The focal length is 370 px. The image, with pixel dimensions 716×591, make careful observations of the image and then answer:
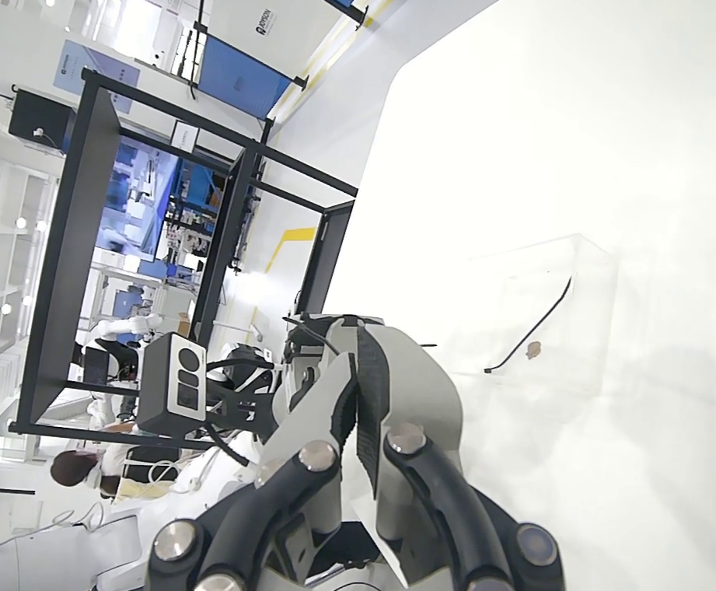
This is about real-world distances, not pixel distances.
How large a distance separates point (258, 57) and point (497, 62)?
439.5 centimetres

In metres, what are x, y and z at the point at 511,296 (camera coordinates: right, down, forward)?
(0.124, 0.005, 0.307)

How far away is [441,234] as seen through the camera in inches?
16.44

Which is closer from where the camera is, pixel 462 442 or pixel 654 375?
pixel 654 375

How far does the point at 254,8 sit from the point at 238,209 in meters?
3.51

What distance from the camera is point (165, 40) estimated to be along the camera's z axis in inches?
173.56

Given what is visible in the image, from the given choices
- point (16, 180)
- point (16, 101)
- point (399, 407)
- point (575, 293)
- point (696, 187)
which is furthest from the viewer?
point (16, 180)

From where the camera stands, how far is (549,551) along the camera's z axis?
0.06 m

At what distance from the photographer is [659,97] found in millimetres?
247

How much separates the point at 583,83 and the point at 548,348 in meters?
0.23

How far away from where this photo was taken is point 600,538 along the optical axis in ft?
0.64

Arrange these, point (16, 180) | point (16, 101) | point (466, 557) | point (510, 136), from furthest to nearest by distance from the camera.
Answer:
point (16, 180) > point (16, 101) > point (510, 136) > point (466, 557)

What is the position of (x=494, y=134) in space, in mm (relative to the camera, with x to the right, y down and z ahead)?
(137, -160, 392)

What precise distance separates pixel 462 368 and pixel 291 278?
8.655 feet

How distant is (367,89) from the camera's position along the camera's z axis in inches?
106.00

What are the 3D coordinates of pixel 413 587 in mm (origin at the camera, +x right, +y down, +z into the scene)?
(9, 49, 58)

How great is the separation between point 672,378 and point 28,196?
224.74 inches

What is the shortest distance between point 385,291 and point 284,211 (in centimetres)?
327.5

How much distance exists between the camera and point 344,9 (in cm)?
321.5

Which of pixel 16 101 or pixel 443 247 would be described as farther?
pixel 16 101

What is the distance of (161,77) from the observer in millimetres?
4119

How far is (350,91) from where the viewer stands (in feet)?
9.86
